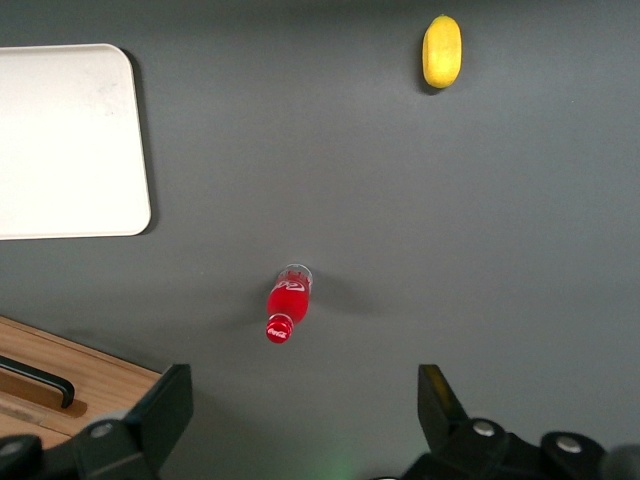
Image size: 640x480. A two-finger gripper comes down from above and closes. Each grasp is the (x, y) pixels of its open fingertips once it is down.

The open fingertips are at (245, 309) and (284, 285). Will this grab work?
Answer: No

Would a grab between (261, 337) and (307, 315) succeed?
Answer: Yes

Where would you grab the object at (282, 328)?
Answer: [[261, 315], [302, 327]]

